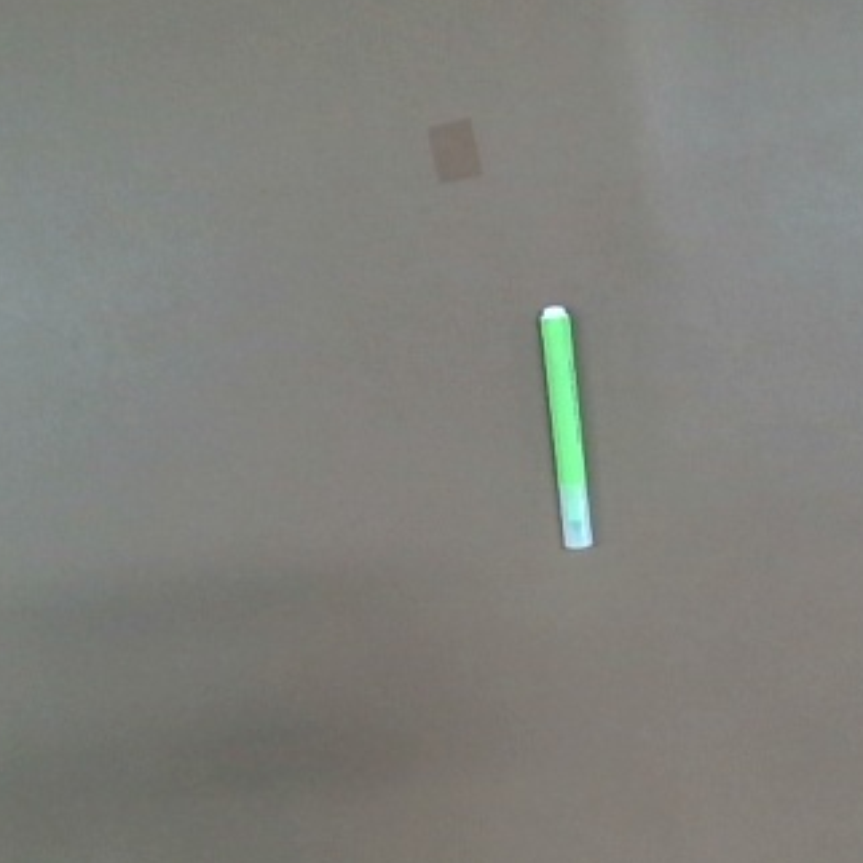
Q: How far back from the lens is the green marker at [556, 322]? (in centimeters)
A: 56.0 cm.
